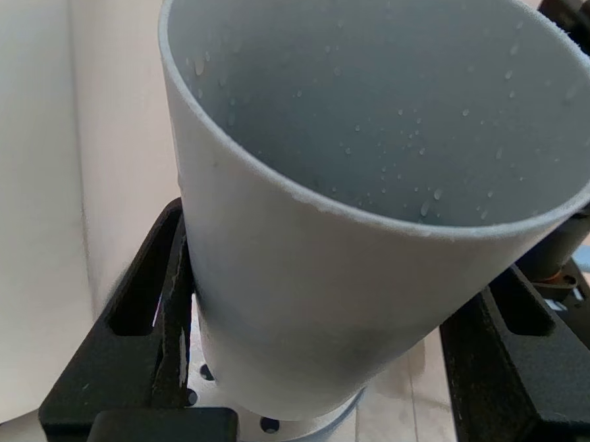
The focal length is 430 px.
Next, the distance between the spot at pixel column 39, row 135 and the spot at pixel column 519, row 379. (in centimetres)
12.4

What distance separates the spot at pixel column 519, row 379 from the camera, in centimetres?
7.8

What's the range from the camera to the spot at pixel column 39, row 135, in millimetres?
111

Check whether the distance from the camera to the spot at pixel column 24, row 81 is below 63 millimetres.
No

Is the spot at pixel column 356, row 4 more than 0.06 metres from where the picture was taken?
Yes

